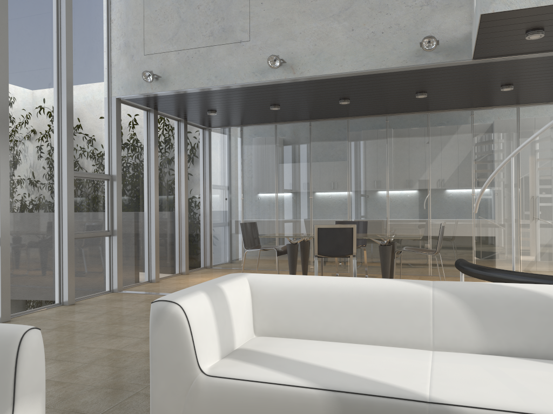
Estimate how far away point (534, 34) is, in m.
4.303
